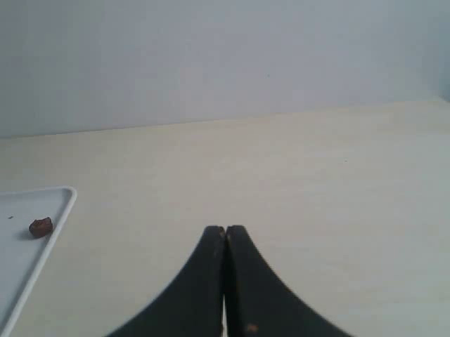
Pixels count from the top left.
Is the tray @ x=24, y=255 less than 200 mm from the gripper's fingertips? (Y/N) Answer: N
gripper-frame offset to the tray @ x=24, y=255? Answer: left: 227 mm, down: 175 mm and forward: 237 mm
